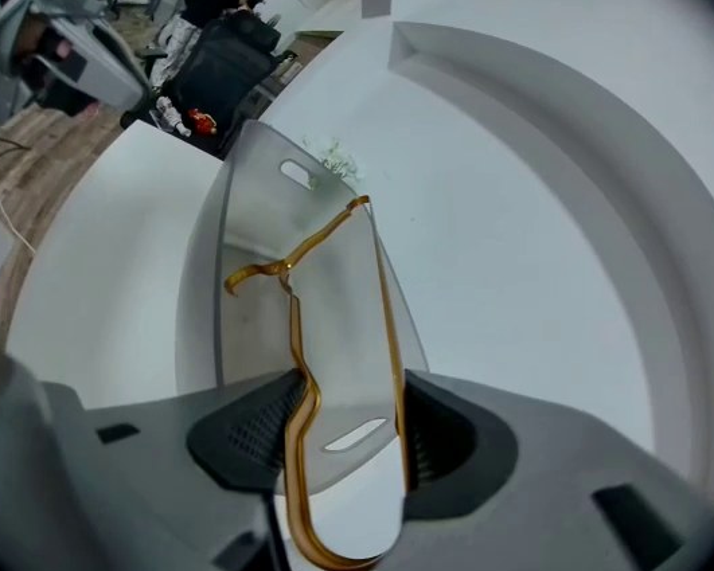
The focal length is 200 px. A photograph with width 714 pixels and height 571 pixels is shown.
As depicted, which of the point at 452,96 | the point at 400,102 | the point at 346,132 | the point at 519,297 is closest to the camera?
the point at 519,297

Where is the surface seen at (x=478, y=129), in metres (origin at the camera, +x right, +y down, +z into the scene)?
(0.305, -0.379, 0.380)

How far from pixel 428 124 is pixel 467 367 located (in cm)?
62.6

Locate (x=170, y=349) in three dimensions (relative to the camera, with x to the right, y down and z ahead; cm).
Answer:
(-24.9, 9.1, 20.7)

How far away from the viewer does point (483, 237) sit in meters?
0.361

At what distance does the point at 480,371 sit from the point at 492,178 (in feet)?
1.284

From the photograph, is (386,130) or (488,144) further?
(386,130)

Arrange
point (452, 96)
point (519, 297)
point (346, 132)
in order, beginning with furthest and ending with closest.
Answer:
1. point (346, 132)
2. point (452, 96)
3. point (519, 297)

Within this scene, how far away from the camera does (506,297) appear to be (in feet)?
1.060

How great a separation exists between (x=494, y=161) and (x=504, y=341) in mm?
375

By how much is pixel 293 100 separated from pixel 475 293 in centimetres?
99.8

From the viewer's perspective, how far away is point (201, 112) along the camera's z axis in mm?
722

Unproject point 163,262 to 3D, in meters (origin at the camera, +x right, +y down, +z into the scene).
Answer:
(-0.298, -0.031, 0.237)

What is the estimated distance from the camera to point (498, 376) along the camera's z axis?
308 mm

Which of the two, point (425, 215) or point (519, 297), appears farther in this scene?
point (425, 215)

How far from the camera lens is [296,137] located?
80.1cm

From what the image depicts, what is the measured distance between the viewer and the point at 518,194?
1.063ft

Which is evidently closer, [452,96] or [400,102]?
[452,96]

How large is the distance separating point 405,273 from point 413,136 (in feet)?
1.340

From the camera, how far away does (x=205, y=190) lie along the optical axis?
13.67 inches

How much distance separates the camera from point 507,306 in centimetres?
32.0

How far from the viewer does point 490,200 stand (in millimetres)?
359

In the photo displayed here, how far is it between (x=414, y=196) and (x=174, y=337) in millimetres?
552
